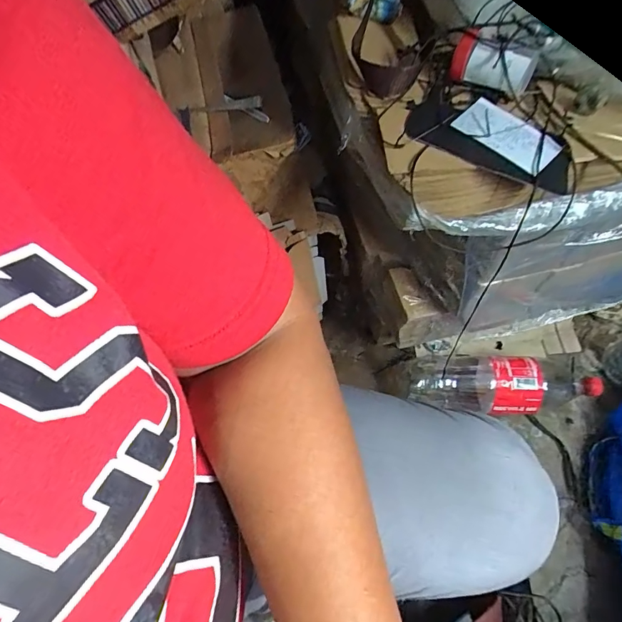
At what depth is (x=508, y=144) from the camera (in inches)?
15.26

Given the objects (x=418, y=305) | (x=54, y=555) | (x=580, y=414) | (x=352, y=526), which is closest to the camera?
(x=54, y=555)

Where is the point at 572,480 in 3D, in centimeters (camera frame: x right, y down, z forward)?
(41.2, 26.7, 68.6)

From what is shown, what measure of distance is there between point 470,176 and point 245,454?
310mm

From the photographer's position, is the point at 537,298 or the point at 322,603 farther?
the point at 537,298

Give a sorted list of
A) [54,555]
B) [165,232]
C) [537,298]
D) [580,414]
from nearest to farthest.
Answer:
[54,555], [165,232], [537,298], [580,414]

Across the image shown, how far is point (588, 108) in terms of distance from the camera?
394 millimetres

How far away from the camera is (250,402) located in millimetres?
212

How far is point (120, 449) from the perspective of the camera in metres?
0.128

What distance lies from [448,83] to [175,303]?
1.237ft

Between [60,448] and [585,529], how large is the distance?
2.507 feet

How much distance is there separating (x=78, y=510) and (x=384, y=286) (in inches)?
22.89

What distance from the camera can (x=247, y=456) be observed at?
20.4 centimetres

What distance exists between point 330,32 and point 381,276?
325mm

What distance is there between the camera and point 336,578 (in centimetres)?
19.3

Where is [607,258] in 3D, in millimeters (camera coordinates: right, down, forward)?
(351, -62, 516)

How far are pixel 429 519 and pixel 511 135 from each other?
326mm

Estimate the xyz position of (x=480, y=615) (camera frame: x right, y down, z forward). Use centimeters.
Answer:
(11.4, 20.5, 29.3)

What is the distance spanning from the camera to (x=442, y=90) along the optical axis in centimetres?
42.7

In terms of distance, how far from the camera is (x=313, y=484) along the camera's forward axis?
202 millimetres

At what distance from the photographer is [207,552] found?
0.672 ft

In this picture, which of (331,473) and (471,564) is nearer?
(331,473)
